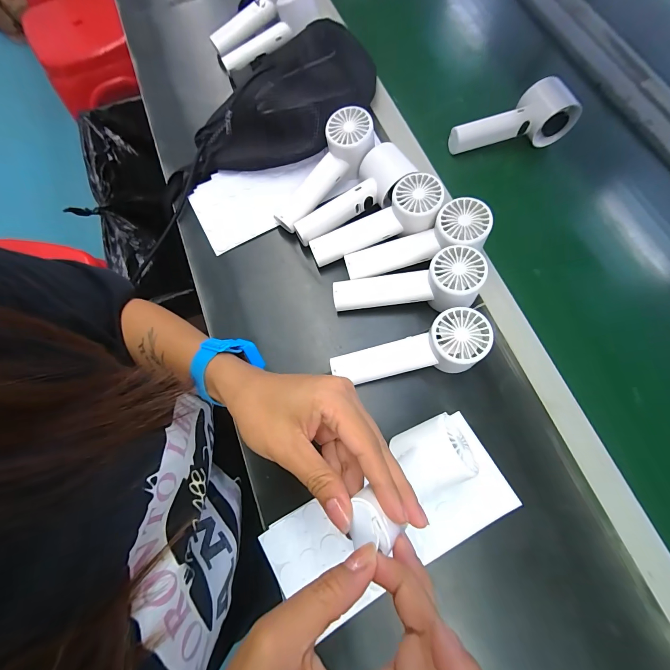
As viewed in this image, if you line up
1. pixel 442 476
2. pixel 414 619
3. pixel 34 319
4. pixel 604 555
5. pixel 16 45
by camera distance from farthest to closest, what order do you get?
pixel 16 45 > pixel 604 555 > pixel 442 476 > pixel 34 319 > pixel 414 619

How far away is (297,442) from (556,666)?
0.993 feet

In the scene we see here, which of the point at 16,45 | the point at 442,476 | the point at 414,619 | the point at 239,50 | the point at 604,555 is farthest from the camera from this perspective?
the point at 16,45

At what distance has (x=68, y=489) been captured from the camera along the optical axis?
0.541 ft

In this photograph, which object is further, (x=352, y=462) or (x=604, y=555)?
(x=604, y=555)

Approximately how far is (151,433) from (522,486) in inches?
12.57

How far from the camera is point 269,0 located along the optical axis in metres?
0.470

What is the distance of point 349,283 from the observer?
35.6cm

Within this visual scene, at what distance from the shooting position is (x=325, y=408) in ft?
0.602

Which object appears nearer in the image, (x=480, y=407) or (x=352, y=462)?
(x=352, y=462)

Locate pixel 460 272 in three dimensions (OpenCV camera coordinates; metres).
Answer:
(0.123, -0.062, 0.313)

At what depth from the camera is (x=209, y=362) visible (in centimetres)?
24.3

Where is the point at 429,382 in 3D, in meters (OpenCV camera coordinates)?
(0.103, 0.052, 0.348)

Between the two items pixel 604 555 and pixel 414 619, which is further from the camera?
pixel 604 555

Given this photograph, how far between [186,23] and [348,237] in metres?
0.533

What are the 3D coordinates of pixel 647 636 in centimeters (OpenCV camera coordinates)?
(25.6, 24.7, 26.2)

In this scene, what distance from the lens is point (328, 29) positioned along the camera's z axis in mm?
427

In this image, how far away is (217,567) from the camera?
243 mm

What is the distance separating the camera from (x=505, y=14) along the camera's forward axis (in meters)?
0.521

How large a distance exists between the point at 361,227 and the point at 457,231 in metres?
0.106

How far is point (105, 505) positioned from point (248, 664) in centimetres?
10.8

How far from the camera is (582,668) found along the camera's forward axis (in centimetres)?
26.5

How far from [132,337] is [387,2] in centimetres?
77.0
